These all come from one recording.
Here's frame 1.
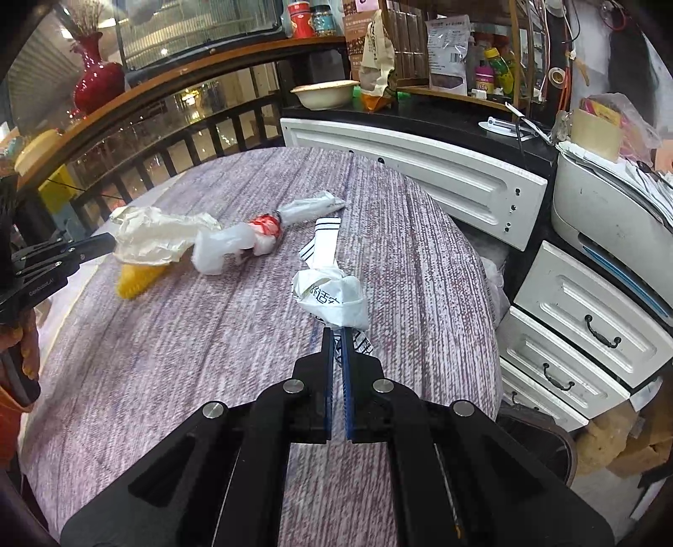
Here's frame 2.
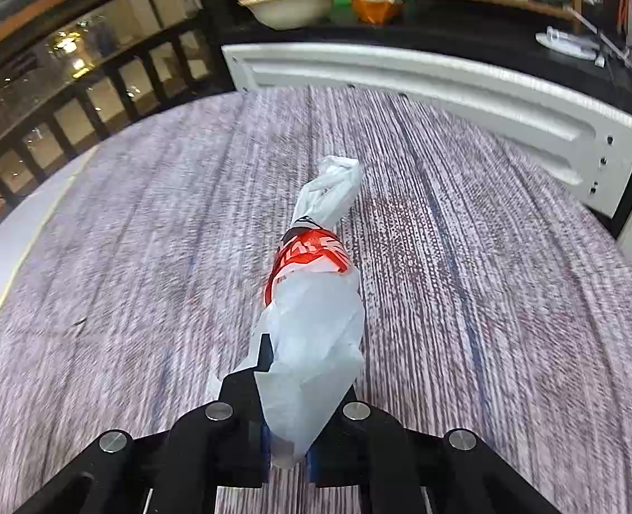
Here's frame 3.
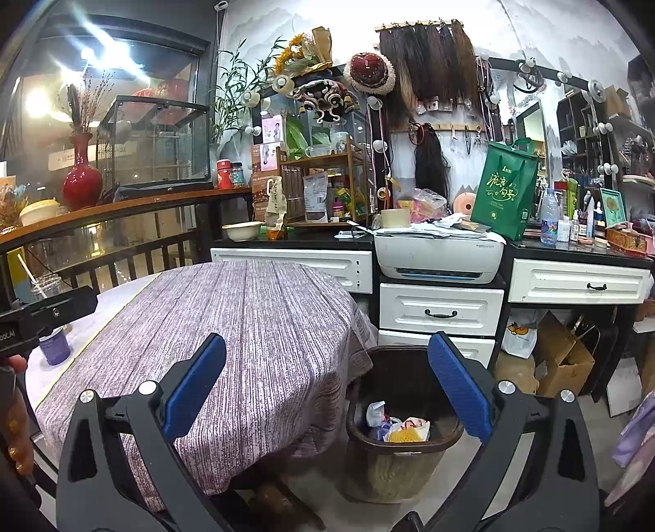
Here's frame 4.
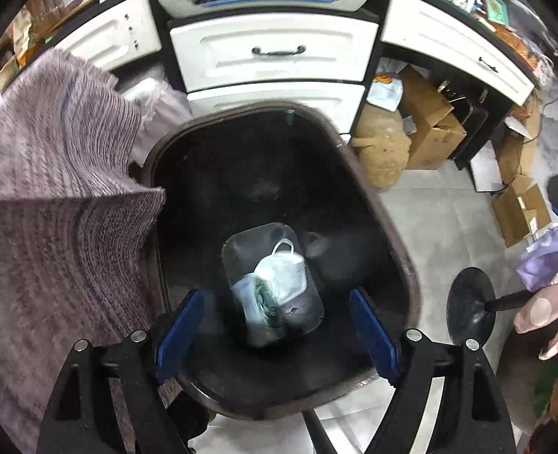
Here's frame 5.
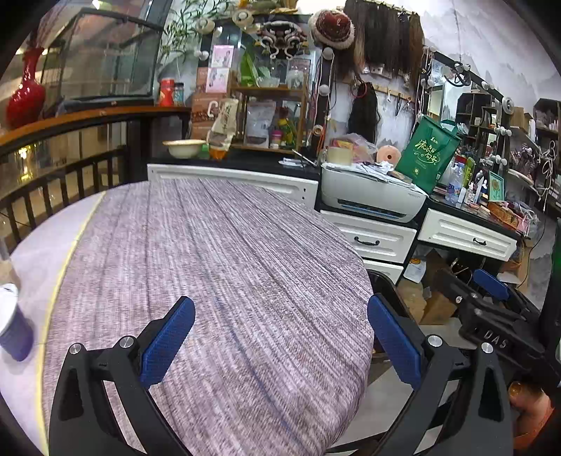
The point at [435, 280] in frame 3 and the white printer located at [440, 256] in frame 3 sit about 9.5 cm from each other.
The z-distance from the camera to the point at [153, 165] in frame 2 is 33.6 cm.
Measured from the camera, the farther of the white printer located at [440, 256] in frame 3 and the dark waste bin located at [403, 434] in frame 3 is the white printer.
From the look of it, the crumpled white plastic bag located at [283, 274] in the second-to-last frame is 40.9 cm from the camera.
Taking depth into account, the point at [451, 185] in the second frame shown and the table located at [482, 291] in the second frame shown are 9.0 cm apart.
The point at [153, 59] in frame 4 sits 33.4 cm from the camera.
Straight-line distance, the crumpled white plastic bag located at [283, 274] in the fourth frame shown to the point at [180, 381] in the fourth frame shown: 29.6 cm.
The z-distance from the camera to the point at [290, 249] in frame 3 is 96.3 cm.
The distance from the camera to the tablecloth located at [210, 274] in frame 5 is 27.9 cm.
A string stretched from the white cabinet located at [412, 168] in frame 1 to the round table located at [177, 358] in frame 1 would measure 51.4 cm.
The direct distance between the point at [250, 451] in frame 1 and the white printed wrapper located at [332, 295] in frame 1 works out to 8.1 cm.
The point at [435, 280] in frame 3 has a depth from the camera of 75.5 cm.
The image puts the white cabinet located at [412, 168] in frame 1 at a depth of 49.1 cm.
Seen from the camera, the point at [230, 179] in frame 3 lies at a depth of 125.9 cm.
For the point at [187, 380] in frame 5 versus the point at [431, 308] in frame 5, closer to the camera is the point at [187, 380] in frame 5.
